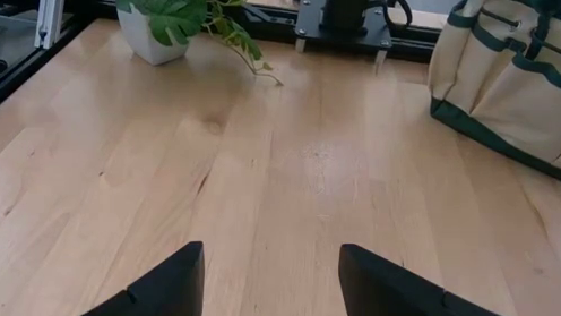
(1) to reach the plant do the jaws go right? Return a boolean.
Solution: false
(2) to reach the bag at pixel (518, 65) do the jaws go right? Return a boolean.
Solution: true
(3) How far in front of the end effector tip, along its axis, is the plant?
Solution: 11.3 in
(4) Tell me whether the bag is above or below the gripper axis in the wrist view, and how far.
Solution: 2.1 in up
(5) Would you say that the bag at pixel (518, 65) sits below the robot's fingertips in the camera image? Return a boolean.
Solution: false
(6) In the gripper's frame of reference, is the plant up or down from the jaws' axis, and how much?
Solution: 3.8 in up
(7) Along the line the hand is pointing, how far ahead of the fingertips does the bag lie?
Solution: 9.1 in
